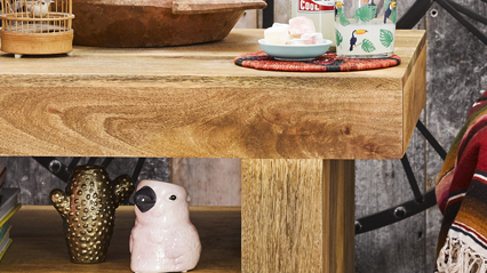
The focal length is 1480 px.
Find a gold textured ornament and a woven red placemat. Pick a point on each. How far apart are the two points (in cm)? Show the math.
Gold textured ornament: pixel (90, 211), depth ~ 179.5 cm
Woven red placemat: pixel (316, 63), depth ~ 171.3 cm
Gap across the image ~ 33.2 cm
Depth gap = 179.5 - 171.3 = 8.2 cm
Distance = sqrt(gap across the image**2 + depth gap**2) = sqrt(33.2**2 + 8.2**2) = 34.2 cm
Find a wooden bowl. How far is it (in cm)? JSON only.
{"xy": [159, 19], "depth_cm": 189.9}
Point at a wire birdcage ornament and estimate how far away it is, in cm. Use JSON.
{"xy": [36, 8], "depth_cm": 182.5}
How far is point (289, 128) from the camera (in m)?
1.66
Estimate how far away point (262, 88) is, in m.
1.65
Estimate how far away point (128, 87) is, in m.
1.66
